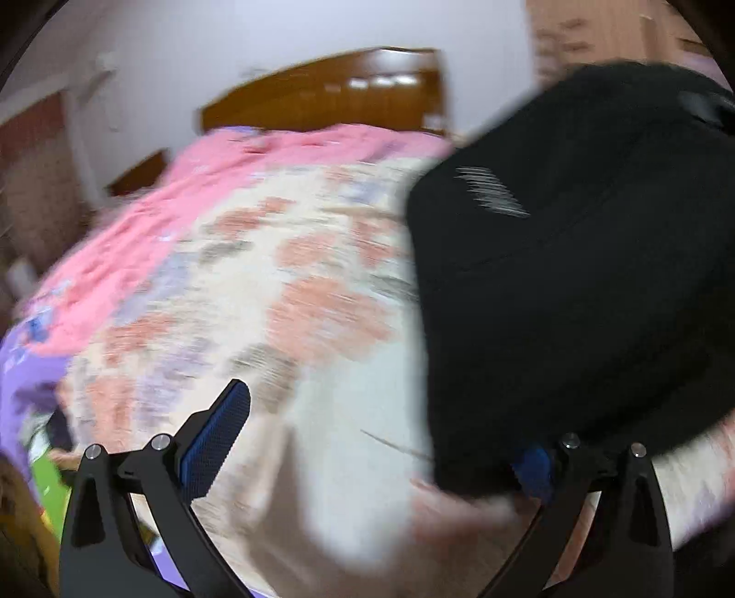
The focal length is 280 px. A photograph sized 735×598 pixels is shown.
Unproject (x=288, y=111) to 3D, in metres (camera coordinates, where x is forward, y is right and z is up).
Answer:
(1.437, -0.471, 1.192)

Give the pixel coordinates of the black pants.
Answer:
[574, 276]

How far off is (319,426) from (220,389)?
7.2 centimetres

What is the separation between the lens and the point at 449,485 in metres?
0.101

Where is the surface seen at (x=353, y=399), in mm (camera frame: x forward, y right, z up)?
(142, -6, -50)

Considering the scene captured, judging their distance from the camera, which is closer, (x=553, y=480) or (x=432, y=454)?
(x=553, y=480)

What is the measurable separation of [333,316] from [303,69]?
1.873m

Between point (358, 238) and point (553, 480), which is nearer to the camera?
point (553, 480)

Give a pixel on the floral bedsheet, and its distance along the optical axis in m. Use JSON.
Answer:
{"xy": [285, 295], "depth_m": 0.218}

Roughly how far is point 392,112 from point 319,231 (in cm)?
146.6

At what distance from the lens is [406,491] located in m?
0.103

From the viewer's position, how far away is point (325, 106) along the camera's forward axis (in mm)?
1391

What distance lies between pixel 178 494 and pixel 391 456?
0.309 ft

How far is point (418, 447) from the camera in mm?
118

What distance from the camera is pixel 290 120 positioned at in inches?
57.53

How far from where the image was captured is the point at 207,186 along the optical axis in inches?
32.66

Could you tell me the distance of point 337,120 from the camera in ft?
4.657

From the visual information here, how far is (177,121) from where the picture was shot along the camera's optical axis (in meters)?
1.671
